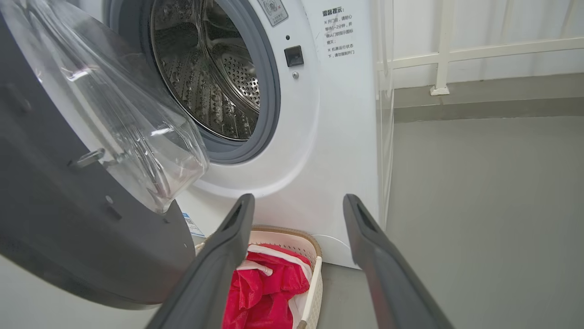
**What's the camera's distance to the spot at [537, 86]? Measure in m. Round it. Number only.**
0.81

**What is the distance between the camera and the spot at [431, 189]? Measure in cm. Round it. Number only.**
63

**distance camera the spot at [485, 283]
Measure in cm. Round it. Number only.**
41

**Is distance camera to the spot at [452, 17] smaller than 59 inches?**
yes

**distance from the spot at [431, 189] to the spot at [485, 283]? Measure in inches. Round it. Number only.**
11

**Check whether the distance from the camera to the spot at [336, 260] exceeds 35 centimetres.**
yes

